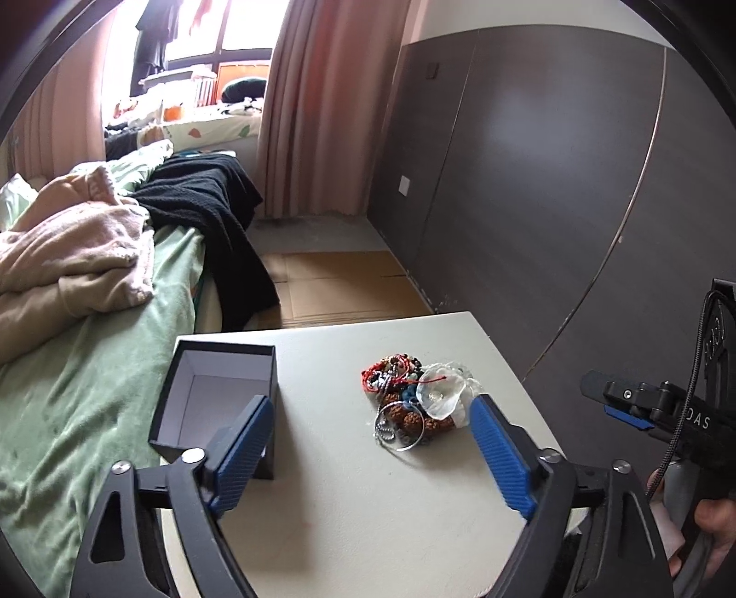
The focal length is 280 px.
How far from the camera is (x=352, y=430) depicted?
10.66 inches

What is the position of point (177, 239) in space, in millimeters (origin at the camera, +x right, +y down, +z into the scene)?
(-403, -167, 474)

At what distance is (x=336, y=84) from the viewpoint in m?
1.072

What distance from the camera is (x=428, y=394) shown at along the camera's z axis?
11.23 inches

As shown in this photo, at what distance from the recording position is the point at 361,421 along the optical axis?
0.280 m

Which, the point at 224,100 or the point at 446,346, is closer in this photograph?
the point at 446,346

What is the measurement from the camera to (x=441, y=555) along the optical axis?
0.596 feet

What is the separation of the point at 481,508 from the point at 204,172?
1.148 m

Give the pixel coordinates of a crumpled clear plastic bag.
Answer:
(439,391)

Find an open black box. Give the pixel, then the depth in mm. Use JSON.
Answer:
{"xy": [216, 391], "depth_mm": 265}

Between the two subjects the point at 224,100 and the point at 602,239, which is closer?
the point at 602,239

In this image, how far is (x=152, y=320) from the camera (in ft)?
1.044

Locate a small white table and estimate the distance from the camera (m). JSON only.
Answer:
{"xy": [350, 506], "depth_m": 0.211}

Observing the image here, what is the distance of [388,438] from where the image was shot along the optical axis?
0.271 m

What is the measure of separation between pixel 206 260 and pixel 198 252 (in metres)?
0.100

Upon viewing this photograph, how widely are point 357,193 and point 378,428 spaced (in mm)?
1540

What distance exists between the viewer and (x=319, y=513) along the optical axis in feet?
0.660

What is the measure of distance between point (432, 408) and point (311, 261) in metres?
1.138

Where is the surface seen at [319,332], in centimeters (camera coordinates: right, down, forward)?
(-6.6, 1.7, 36.3)

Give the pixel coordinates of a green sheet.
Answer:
(97, 414)

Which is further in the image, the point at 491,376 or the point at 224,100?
the point at 224,100

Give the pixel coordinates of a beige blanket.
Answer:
(69,258)

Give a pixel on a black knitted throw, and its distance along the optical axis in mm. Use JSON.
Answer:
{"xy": [207, 207], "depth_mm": 568}
